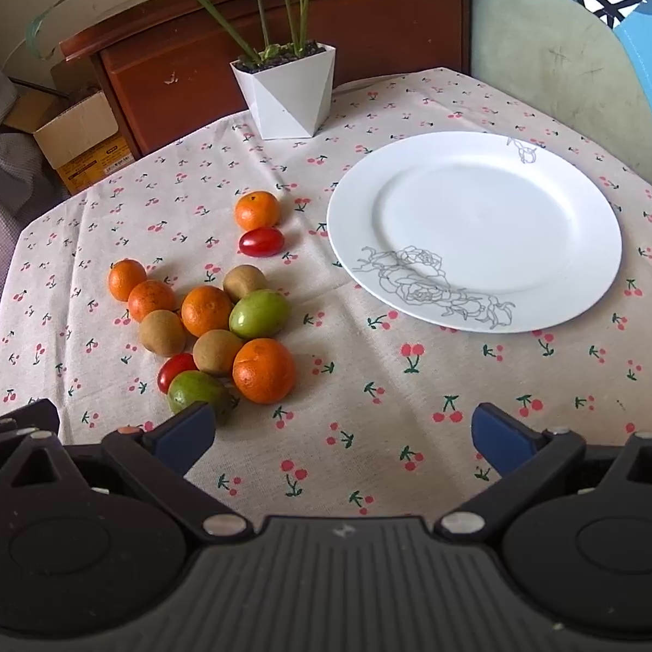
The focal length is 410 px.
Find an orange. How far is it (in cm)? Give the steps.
Position in the image: (265, 376)
Endpoints: (264, 338), (264, 403)
Apparent span = 403 - 338 = 65 px
True span ≈ 3.3 cm
Distance from the camera = focal length * true span / apparent span = 410 * 3.3 / 65 = 20.8 cm
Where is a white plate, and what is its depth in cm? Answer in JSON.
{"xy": [467, 230], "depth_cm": 26.0}
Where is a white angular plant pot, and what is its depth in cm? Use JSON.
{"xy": [289, 95], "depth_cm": 33.6}
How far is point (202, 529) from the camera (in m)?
0.055
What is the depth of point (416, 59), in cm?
44.3
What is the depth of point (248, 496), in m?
0.177
